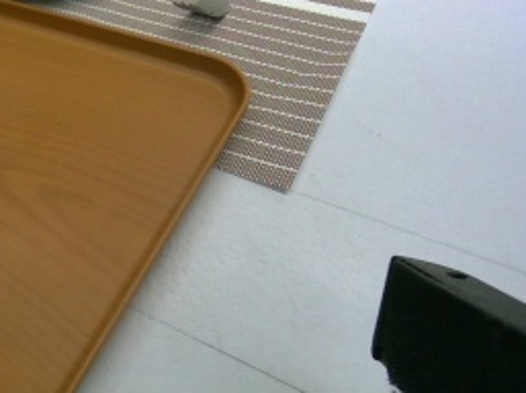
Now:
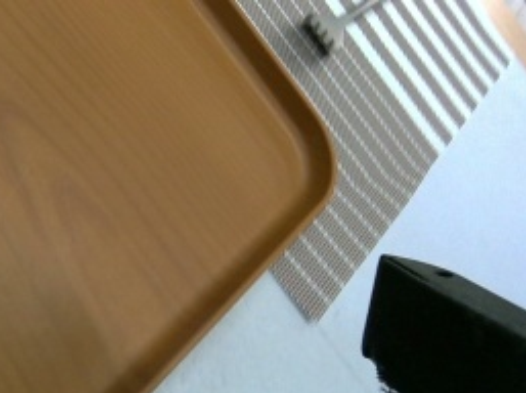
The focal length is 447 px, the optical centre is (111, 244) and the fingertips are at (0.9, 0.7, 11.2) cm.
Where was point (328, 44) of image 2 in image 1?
[221, 14]
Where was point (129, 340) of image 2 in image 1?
[127, 259]
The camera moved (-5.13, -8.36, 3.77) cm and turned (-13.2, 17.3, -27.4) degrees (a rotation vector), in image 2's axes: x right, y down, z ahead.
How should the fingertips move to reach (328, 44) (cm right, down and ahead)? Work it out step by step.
Same point in image 1: (221, 14)
Lens distortion: small
With the camera's turn undone = (221, 14) rotated by (13.2, -17.3, 27.4) degrees = (219, -56)
Shift in x = 219 - 328 = -109 px
Pixels from centre = 219 - 111 = 108 px
Depth = (focal length * move right - pixels from centre * move ahead) / shift = (447 * (-5.13) - 108 * 3.77) / (-109) = (-2293.11 - 407.16) / (-109) = -2700.27 / (-109) = 24.8 cm
Right of the camera ≈ 12.2 cm
Down from the camera ≈ -11.3 cm
From the fingertips = (right, down, depth) - fingertips = (12.2, -11.3, 24.8) - (0.9, 0.7, 11.2) = (11.3, -12.0, 13.6) cm
Is that point where the fingertips would close? no
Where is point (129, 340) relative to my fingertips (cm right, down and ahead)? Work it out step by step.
Same point in image 1: (127, 259)
Lens distortion: small
With the camera's turn undone = (127, 259) rotated by (13.2, -17.3, 27.4) degrees = (9, 130)
Shift in y = 130 - 340 = -210 px
Pixels from centre = 130 - 244 = -114 px
Depth = (focal length * move down - pixels from centre * move ahead) / shift = (447 * (-8.36) - (-114) * 3.77) / (-210) = (-3736.92 - (-429.78)) / (-210) = -3307.14 / (-210) = 15.7 cm
Right of the camera = (x - centre x) * depth / focal length = (129 - 111) * 15.7 / 447 = 0.6 cm
Down from the camera = (y - centre y) * depth / focal length = (340 - 244) * 15.7 / 447 = 3.4 cm
From the fingertips = (right, down, depth) - fingertips = (0.6, 3.4, 15.7) - (0.9, 0.7, 11.2) = (-0.3, 2.7, 4.5) cm
Is that point where the fingertips would close? no
